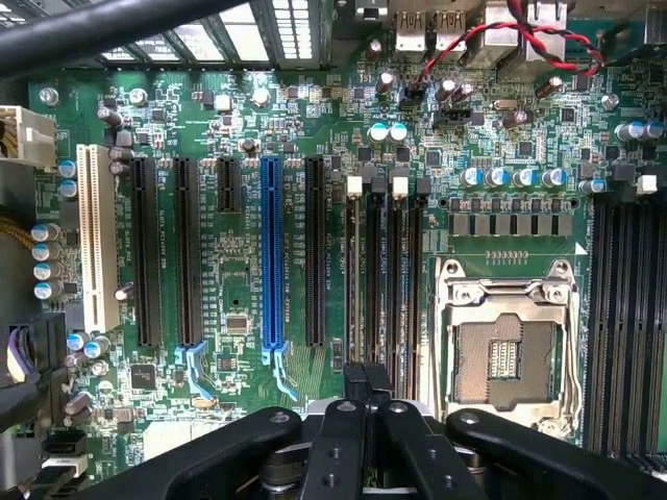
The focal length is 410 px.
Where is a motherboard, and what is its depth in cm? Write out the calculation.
Pixel: (253, 231)
Edge pixels: (35, 274), (592, 232)
Apparent span = √((592 − 35)² + (274 − 232)²) = 559 px
Physical span ≈ 27.2 cm
Distance = focal length × physical span ÷ apparent span = 410 × 27.2 ÷ 559 = 19.9 cm
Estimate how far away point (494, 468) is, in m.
0.095
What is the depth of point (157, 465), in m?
0.081
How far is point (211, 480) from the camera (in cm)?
8.4
